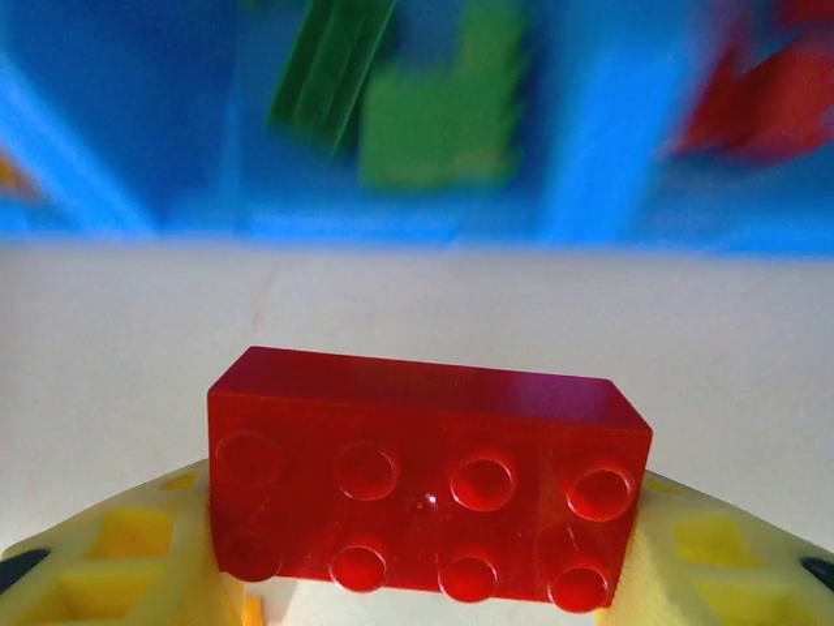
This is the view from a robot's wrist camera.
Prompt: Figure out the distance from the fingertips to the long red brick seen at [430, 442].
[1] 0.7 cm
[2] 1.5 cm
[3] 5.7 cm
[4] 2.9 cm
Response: [4]

